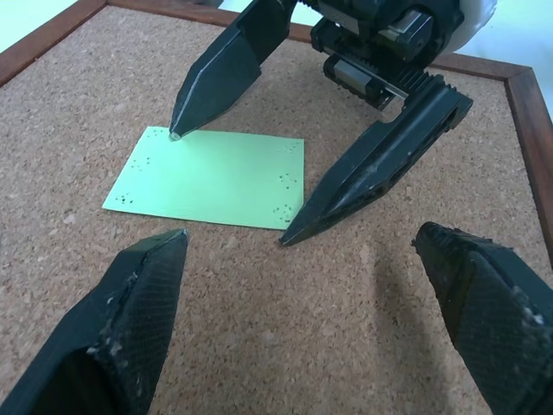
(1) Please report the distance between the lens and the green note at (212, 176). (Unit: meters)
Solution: 0.142
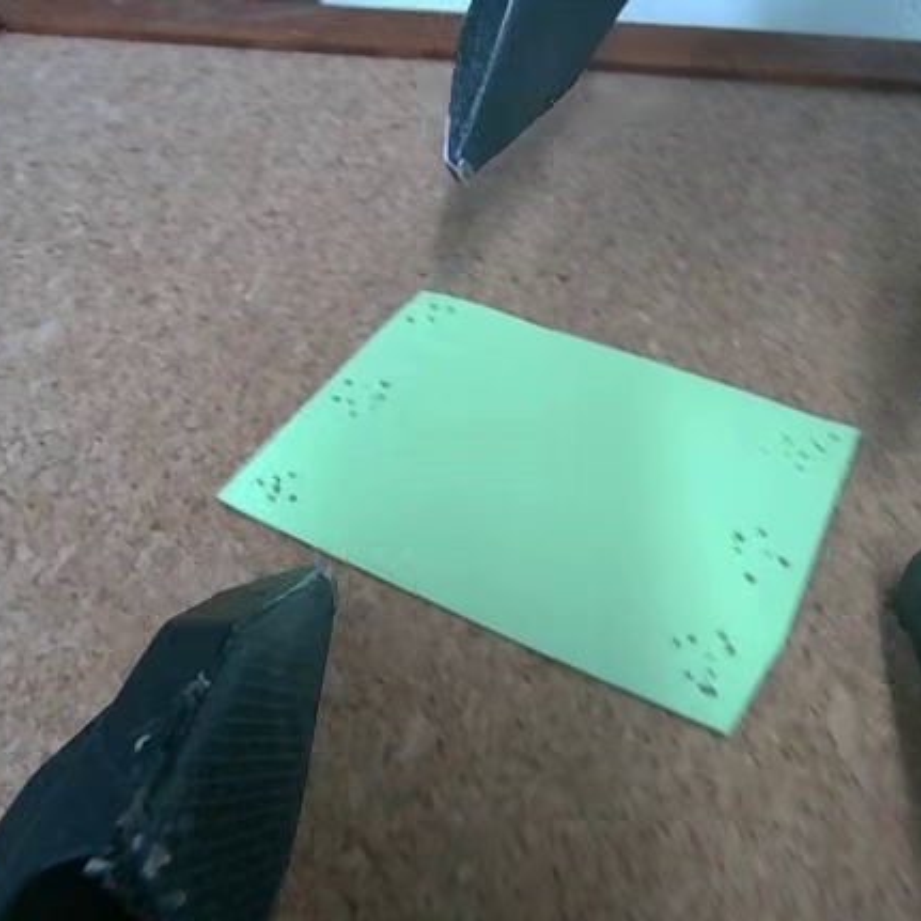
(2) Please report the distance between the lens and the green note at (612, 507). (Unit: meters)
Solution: 0.114
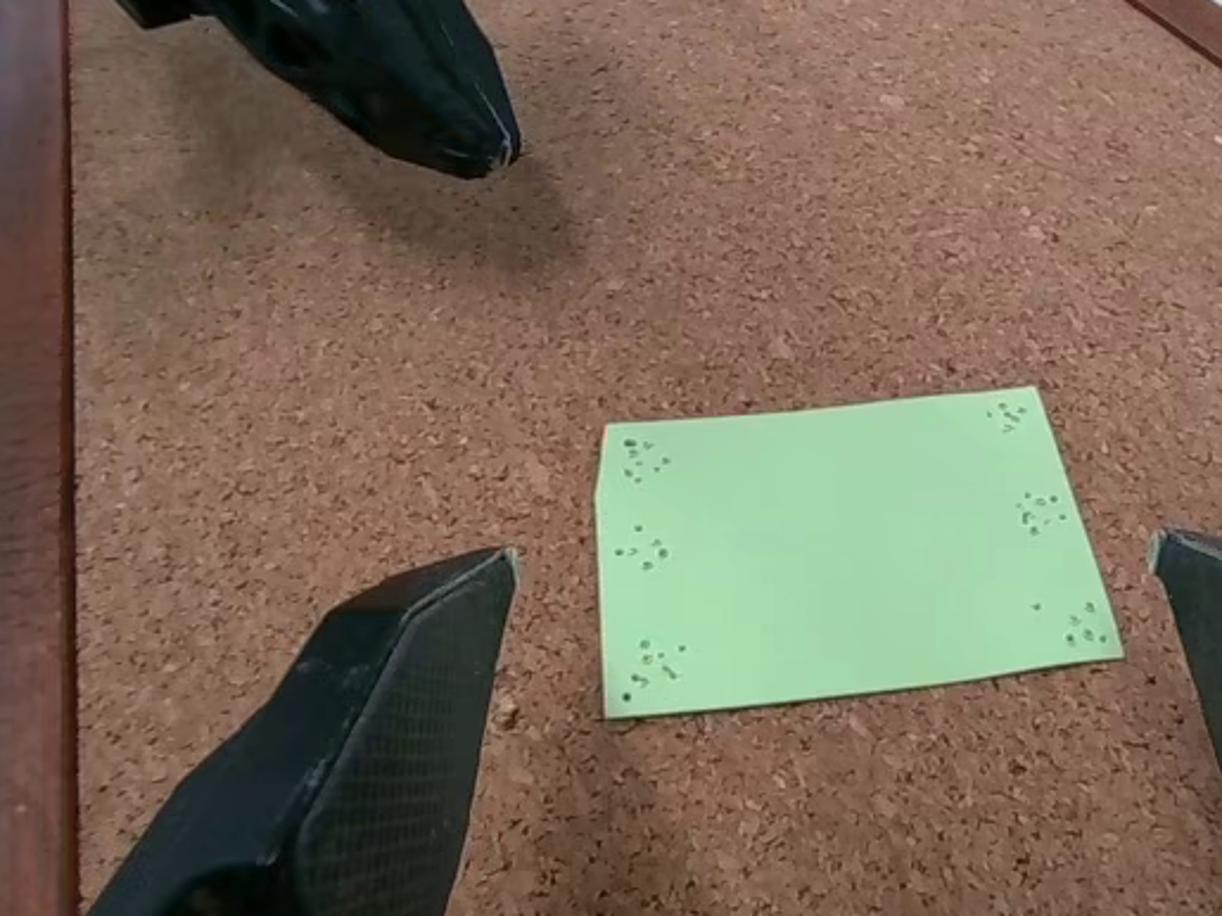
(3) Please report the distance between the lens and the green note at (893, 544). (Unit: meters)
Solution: 0.142
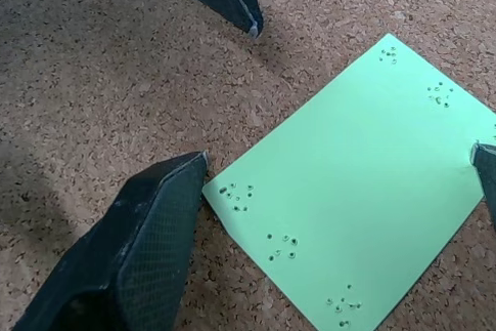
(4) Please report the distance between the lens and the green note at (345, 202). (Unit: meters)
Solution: 0.100
